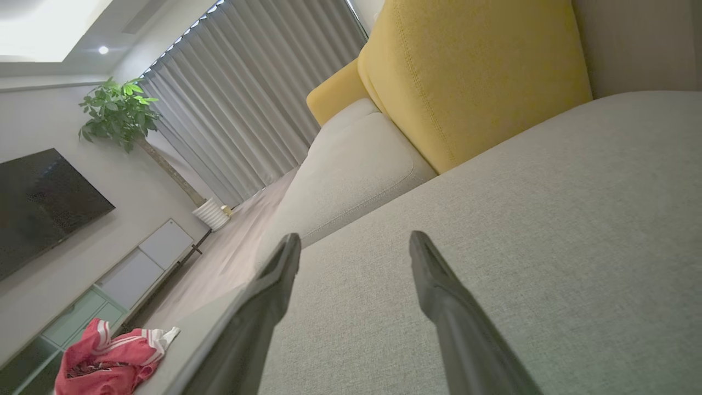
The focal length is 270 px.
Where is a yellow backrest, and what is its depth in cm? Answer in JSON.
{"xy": [471, 63], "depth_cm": 46.6}
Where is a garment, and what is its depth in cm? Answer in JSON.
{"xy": [108, 364], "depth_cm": 45.7}
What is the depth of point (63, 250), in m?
2.156
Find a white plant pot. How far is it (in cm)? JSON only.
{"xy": [208, 212], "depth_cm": 350.1}
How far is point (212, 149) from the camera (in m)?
3.963
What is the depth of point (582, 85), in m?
0.486
